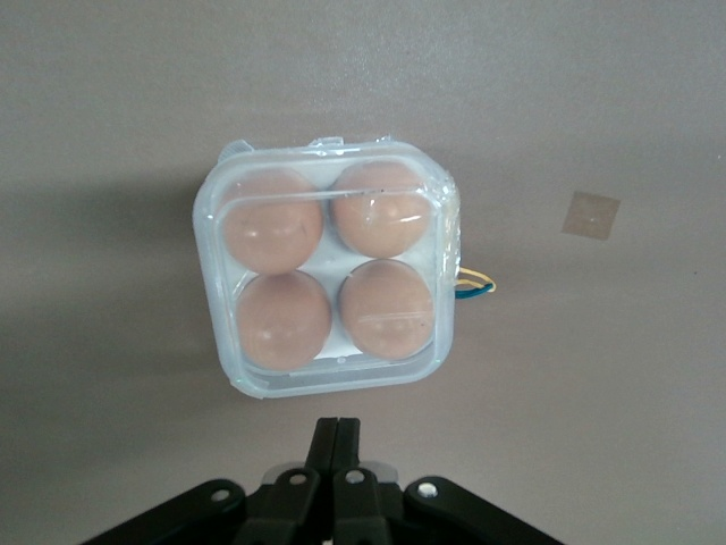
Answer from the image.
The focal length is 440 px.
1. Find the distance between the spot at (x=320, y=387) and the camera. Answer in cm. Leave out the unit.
20.4
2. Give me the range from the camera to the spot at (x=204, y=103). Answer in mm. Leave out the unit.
201
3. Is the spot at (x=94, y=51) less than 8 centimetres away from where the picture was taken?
no
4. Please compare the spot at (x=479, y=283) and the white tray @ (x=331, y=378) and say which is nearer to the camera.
white tray @ (x=331, y=378)
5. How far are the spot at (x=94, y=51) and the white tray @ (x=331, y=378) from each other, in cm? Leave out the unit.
17.7
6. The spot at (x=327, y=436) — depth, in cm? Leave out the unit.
14.5
